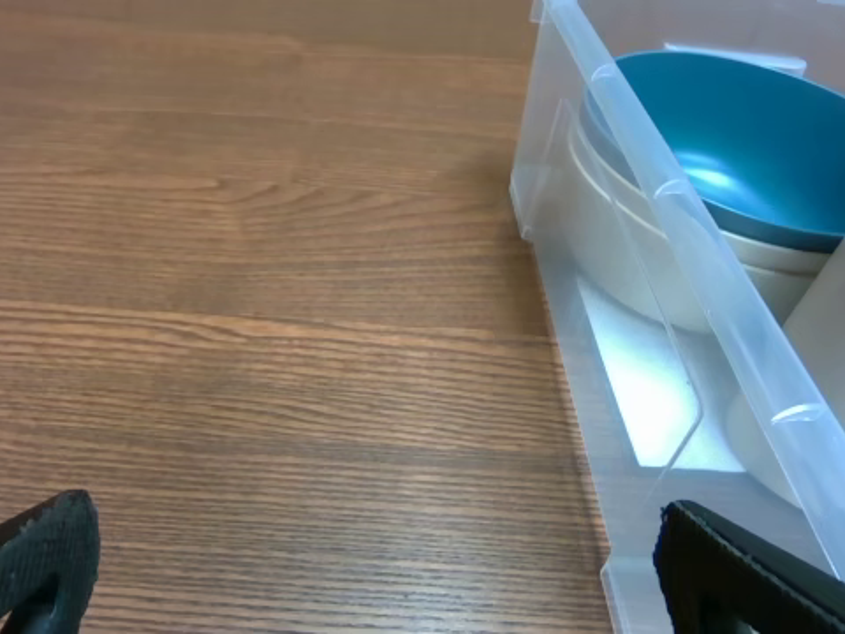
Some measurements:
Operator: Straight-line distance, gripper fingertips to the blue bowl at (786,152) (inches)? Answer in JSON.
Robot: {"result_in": 14.4}
